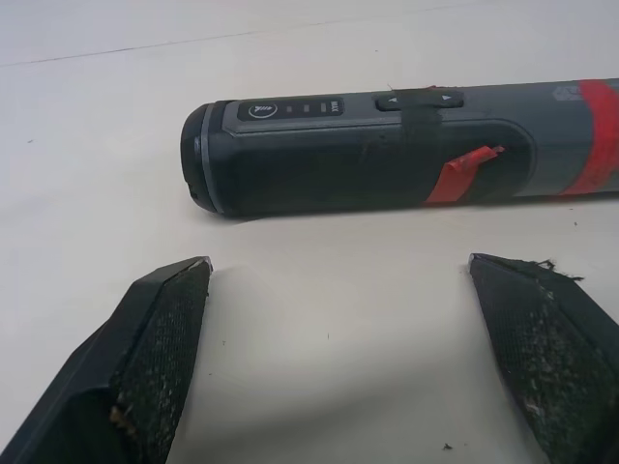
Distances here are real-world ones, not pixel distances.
I'm wondering how far the spot at <539, 204> is from the spot at <350, 301>. 70 mm
For this photo, is the spot at <539, 204> or the spot at <471, 344> closer to the camera? the spot at <471, 344>
If I'm looking through this camera, how far away is the spot at <352, 415>? 84 mm
Please estimate how far the spot at <315, 239> lies from the spot at <213, 128>. 43 mm
How far off is the spot at <471, 344> from the spot at <374, 277>? 30 mm
